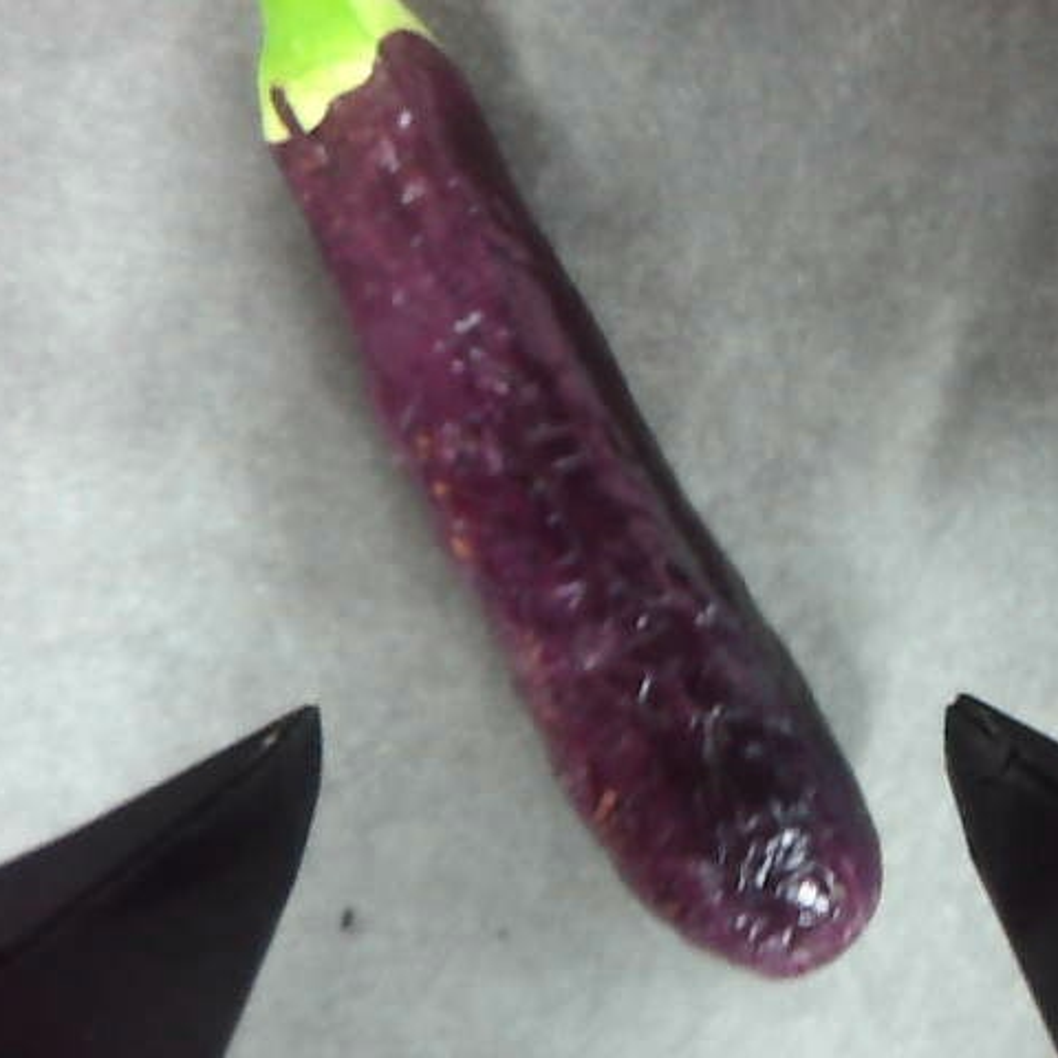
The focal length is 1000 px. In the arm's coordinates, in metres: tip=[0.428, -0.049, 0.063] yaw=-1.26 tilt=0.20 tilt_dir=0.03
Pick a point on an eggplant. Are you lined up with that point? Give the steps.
Eggplant: at (578, 530)
Going straight down, the gripper lands at: (632, 699)
Offset right in the image ≈ -0.008 m
Offset up in the image ≈ 0.026 m
Image right, in the arm's axes = (cos(yaw), sin(yaw)) = (cos(-1.26), sin(-1.26)) = (0.306, -0.952)
Image up, in the arm's axes = (-sin(yaw), cos(yaw)) = (0.952, 0.306)
Move = offset right * image right + offset up * image up = -0.008 * (0.306, -0.952) + 0.026 * (0.952, 0.306) = (0.022, 0.016) m
Goal = tip + move = (0.428, -0.049) + (0.022, 0.016) = (0.450, -0.033) m
Distance to move = sqrt(0.022^2 + 0.016^2) = 0.027 m
Lined up (within 0.02 m)? 0.027 >= 0.02, so no
